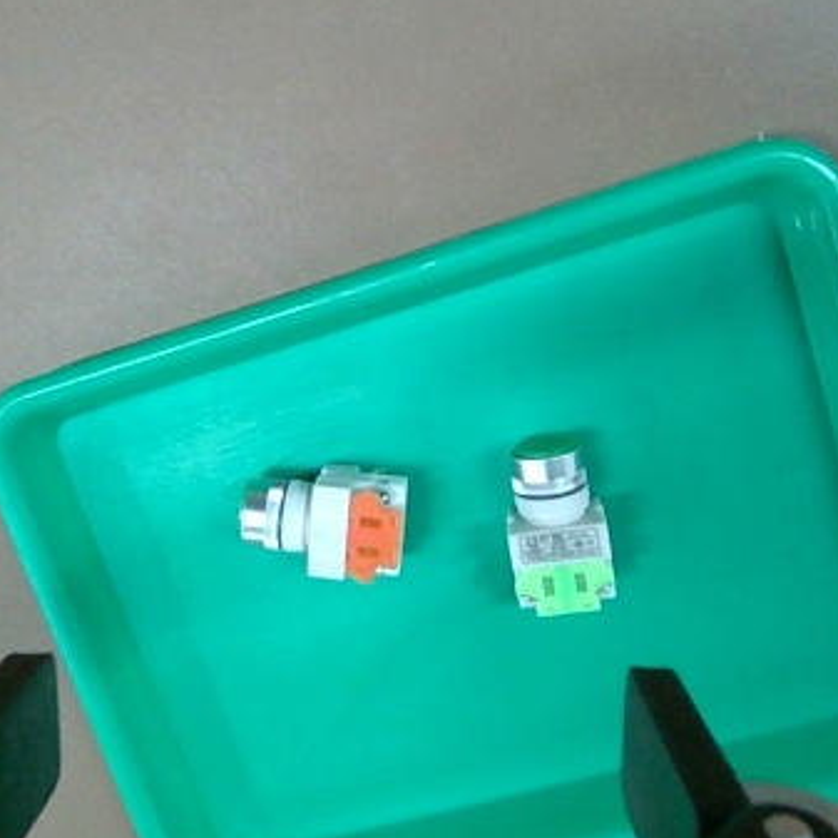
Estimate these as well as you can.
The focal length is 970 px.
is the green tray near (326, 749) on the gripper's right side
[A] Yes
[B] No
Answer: B
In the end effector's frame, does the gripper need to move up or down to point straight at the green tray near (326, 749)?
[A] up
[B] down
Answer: B
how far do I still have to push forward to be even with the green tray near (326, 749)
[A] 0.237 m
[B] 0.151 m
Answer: A
